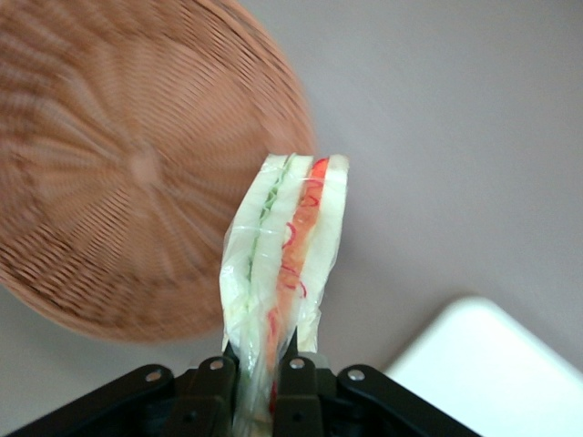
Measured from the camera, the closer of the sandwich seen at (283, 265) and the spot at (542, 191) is the sandwich seen at (283, 265).
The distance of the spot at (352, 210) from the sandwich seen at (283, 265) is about 192 millimetres.
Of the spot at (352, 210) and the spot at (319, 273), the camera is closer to the spot at (319, 273).
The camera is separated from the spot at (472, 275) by 329 millimetres.
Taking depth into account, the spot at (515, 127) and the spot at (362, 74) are 140 millimetres apart.
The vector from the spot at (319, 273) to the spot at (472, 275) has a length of 241 millimetres.
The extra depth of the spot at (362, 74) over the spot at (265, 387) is 179 millimetres.
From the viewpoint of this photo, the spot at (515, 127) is 302 millimetres away.
